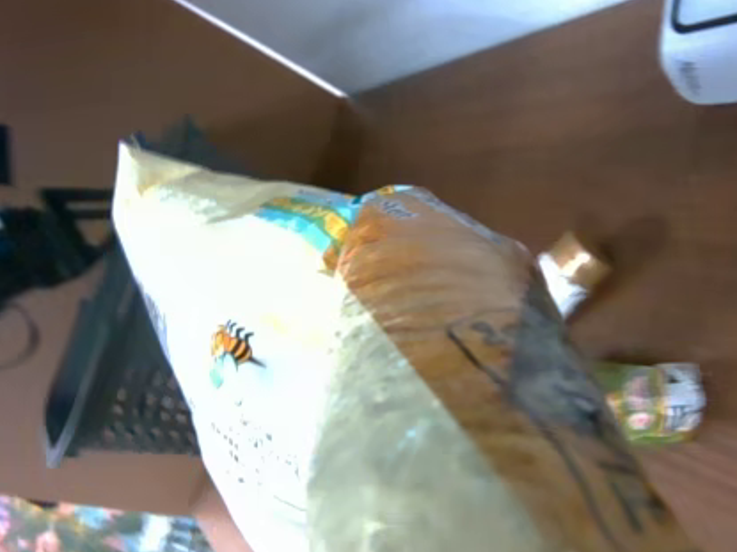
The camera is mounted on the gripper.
Question: Has the surface at (602, 329) got more than 30 cm of space between it and the camera? Answer in JSON.
Answer: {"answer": true}

Question: What depth would a depth sensor at the camera report for the surface at (155, 116)? Report lengths in cm. Answer in JSON.
Answer: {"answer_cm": 93.1}

Question: Estimate how far from the lens the surface at (233, 66) is. Report lengths in cm. Answer in JSON.
Answer: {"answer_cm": 98.7}

Question: Need depth of the surface at (681, 215) from the camera. Report lengths in cm. Answer in JSON.
Answer: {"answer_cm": 43.0}

Question: At what distance from the camera does the surface at (134, 524) appear? Report lengths in cm. Answer in JSON.
Answer: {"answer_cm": 237.7}

